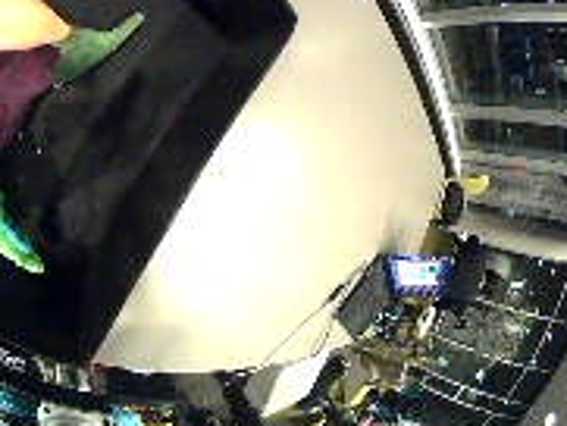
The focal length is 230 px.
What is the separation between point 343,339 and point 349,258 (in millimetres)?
413

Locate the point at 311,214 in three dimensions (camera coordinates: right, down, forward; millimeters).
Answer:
(59, 5, 495)

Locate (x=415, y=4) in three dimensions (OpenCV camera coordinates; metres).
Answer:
(1.052, -1.496, 1.154)

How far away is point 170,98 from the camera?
0.243 m

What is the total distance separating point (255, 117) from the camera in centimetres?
33.4

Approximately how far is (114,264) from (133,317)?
0.186m

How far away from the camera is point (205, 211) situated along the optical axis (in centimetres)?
34.1

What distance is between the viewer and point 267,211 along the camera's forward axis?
417mm

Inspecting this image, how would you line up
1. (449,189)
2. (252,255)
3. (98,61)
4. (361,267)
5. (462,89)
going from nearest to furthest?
(98,61), (252,255), (361,267), (449,189), (462,89)

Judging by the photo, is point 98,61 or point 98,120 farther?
point 98,120

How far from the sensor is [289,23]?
0.564 ft

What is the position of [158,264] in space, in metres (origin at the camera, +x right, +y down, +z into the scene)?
(-0.179, 0.084, 0.324)

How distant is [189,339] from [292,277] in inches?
9.63

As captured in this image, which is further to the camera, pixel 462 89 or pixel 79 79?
pixel 462 89

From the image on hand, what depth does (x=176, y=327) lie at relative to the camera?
382mm

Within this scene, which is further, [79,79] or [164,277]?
[164,277]

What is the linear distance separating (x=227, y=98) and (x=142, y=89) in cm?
12.3

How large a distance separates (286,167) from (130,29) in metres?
0.315

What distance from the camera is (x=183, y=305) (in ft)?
1.232

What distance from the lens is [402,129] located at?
65.7 cm

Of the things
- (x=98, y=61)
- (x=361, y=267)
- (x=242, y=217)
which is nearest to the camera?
(x=98, y=61)

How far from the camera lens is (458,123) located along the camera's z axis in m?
2.467

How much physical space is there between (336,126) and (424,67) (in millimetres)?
1774
